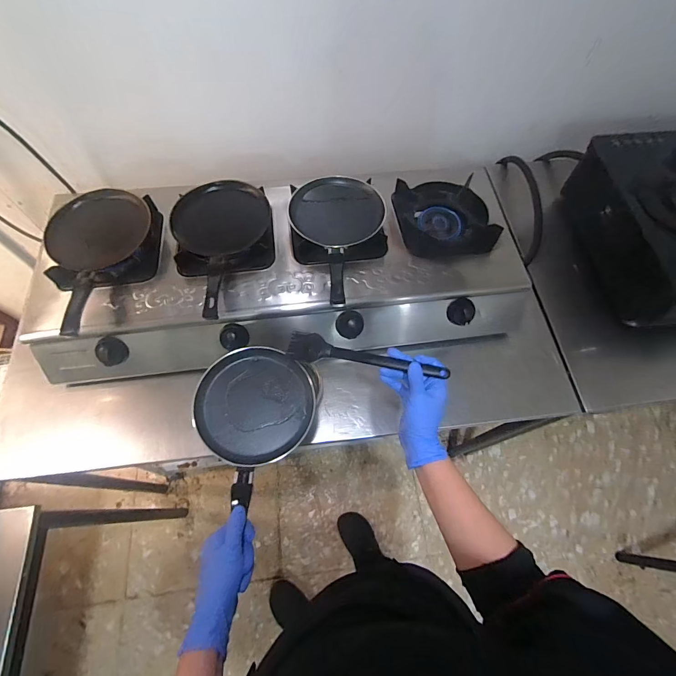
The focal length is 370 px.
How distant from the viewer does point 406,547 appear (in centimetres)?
127.6

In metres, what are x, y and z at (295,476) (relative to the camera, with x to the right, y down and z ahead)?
(-0.156, 0.511, 1.352)

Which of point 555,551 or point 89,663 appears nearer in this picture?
point 89,663

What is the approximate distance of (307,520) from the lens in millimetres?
1295

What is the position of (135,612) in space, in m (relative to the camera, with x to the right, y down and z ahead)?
(-0.639, 0.864, 1.153)

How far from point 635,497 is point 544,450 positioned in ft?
1.290

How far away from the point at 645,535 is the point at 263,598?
4.642ft

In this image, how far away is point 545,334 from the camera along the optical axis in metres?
0.769

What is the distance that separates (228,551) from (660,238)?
895 millimetres

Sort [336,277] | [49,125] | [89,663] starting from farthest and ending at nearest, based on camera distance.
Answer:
[89,663]
[49,125]
[336,277]

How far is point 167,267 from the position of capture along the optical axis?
68.7cm

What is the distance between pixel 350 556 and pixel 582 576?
0.793 metres

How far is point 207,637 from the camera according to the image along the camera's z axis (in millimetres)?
399

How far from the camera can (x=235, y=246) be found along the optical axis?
692mm

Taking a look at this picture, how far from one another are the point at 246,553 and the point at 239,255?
487mm

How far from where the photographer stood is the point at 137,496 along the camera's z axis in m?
1.293

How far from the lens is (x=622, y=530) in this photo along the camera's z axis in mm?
1370

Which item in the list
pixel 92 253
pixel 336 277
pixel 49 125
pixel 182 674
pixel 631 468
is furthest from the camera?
pixel 631 468

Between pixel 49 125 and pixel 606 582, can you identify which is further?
pixel 606 582

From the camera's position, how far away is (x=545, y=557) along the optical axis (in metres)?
1.275

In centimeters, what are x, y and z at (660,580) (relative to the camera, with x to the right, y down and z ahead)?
(115.0, 86.4, 130.5)

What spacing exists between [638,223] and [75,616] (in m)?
1.839

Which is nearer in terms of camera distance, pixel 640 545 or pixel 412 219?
pixel 412 219
